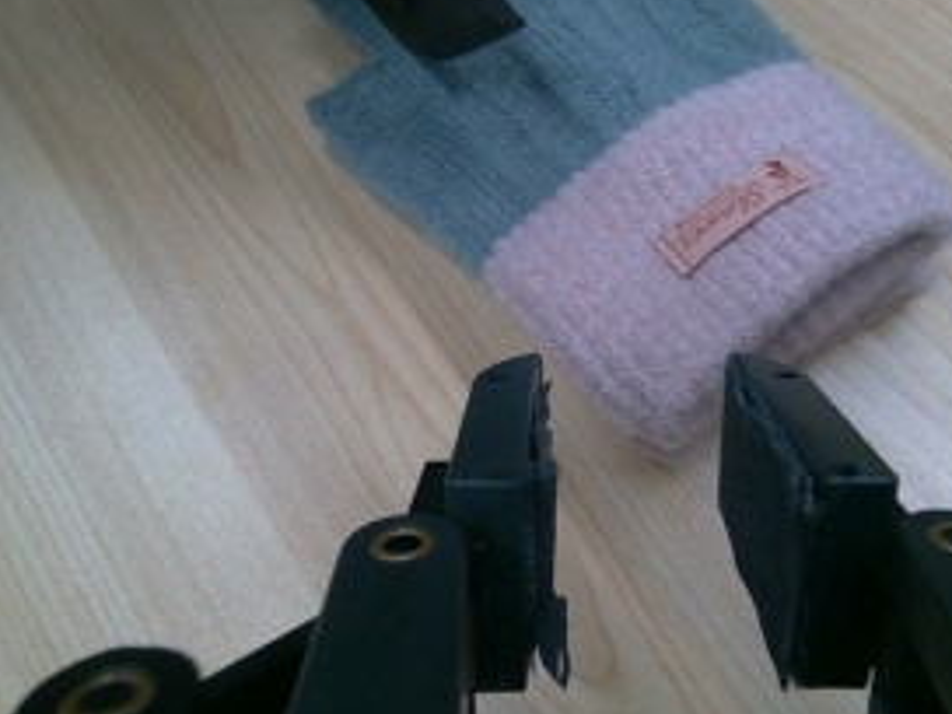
[request] What gripper opening do I need for the pink cuff? [centimetres]
[reply] Roughly 5.4 centimeters
[request] The pink cuff length? [centimetres]
[reply] Roughly 7.6 centimeters
[request] how far apart the glove located at (687,208) and the small reddish label located at (778,180)
[centimetres]
[reply] Roughly 1.7 centimeters
